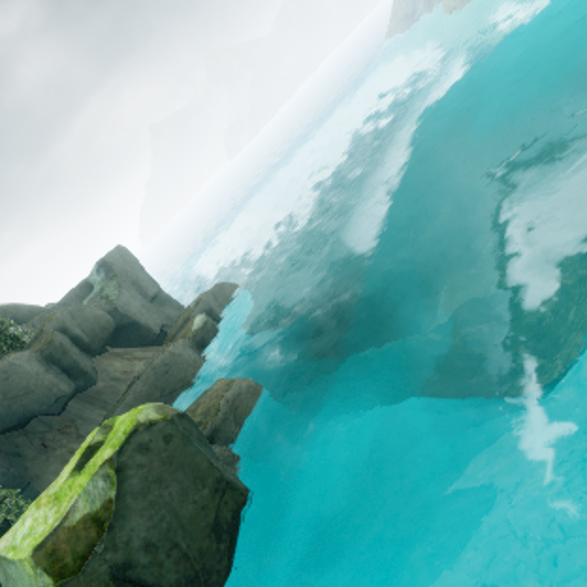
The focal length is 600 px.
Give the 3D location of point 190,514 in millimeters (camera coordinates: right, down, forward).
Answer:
(-1479, 3394, 9645)

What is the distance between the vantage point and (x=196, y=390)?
22999mm

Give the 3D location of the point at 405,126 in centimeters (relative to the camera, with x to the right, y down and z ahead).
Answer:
(916, -1330, 4734)

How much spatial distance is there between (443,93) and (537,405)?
37.7 meters

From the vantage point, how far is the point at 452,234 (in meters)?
32.6

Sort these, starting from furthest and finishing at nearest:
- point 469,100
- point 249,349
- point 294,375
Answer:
point 469,100
point 249,349
point 294,375

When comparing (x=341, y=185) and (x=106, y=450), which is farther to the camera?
(x=341, y=185)

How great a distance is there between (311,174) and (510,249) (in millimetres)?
45252

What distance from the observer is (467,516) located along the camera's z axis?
7.67 m

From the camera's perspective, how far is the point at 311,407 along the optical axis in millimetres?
17847

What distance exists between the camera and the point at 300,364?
2522 centimetres

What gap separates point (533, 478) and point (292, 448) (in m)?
8.13

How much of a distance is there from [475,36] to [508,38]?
6.35 metres

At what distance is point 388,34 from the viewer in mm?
68507

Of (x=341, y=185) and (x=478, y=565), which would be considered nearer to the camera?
(x=478, y=565)

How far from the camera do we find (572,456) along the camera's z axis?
22.1 feet

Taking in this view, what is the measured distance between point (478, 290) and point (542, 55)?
42.5 feet

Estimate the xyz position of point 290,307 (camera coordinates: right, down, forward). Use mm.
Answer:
(156, 1270, 54598)

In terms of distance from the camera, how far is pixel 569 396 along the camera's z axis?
318 inches

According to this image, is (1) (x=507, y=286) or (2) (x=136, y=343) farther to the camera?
(2) (x=136, y=343)

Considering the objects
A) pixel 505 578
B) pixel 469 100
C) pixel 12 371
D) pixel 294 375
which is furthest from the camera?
pixel 469 100

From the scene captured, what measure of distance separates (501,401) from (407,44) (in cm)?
5160

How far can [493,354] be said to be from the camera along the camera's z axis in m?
19.7
